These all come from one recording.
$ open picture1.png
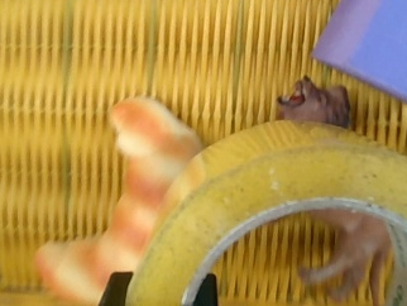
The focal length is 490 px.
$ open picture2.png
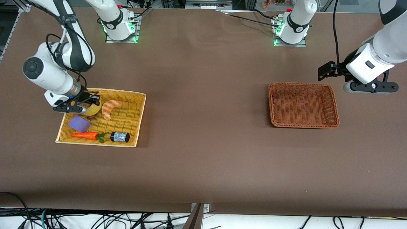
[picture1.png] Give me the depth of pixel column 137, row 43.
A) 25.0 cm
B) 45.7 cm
A
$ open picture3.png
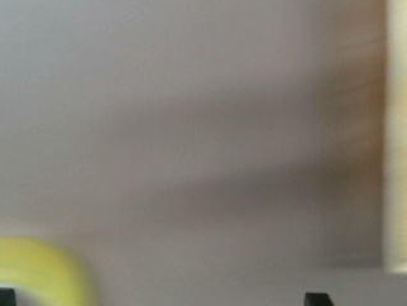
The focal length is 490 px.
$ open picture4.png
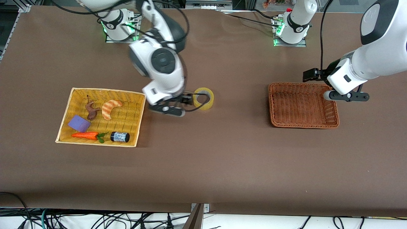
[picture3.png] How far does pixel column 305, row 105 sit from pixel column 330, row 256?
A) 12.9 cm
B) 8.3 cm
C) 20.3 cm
A
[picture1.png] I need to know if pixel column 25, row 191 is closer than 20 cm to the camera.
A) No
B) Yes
A
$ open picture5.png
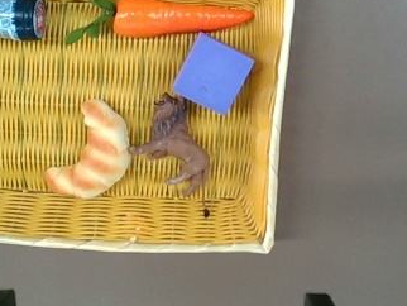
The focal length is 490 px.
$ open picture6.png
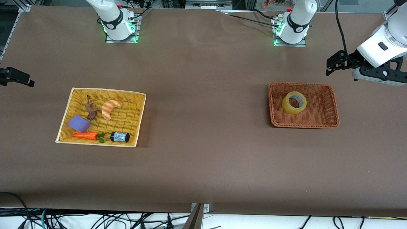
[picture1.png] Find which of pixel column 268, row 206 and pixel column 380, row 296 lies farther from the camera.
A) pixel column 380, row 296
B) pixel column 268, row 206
A
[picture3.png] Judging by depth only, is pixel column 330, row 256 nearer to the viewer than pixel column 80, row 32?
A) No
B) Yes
A
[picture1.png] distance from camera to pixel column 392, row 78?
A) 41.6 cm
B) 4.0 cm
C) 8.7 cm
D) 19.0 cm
D
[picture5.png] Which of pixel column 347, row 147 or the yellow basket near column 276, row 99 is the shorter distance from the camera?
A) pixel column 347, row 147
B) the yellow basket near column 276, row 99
B
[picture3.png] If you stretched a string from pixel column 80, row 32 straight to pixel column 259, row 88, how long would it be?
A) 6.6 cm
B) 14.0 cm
B
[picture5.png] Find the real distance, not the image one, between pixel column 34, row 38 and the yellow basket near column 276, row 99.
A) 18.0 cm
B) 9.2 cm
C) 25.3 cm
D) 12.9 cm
C
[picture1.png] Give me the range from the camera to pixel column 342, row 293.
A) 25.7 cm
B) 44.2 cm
A
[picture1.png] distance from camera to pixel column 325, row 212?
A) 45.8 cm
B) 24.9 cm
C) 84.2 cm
B
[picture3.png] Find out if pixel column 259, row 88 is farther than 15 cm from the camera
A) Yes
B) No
A
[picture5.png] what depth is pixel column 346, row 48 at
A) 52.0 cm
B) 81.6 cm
A
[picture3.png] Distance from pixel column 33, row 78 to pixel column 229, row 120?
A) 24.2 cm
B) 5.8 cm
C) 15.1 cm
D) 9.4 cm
C
